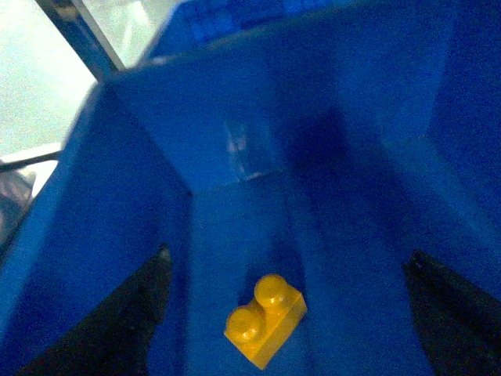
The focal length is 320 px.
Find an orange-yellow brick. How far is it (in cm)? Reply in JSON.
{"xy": [265, 319], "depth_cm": 24.4}
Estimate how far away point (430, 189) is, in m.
0.335
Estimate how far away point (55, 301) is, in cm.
17.9
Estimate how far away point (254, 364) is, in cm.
24.2
